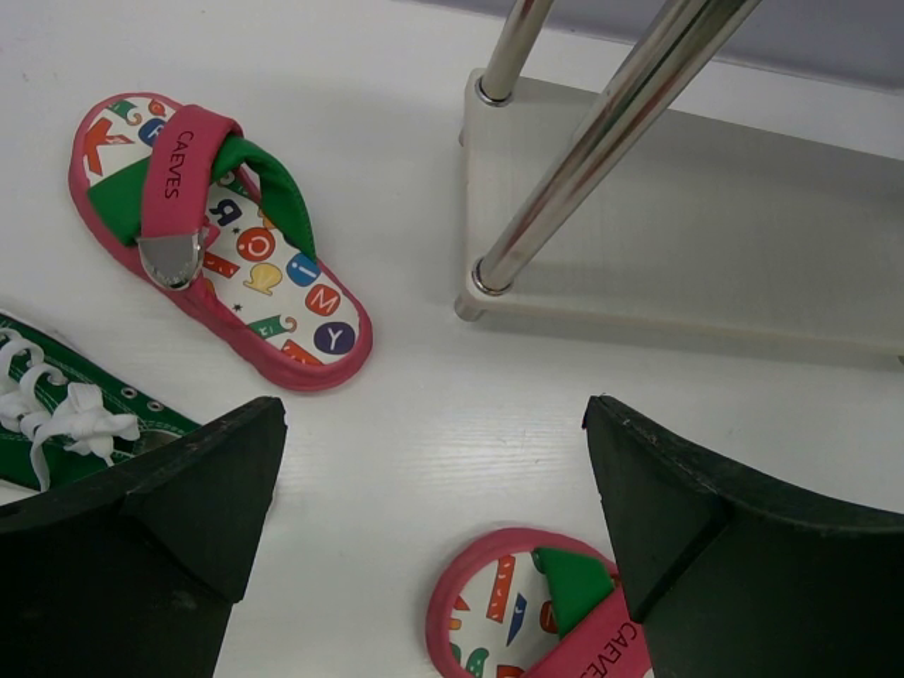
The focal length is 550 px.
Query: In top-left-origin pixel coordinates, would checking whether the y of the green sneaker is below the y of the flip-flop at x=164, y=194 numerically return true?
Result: no
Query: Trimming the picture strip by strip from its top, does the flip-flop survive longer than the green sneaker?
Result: no
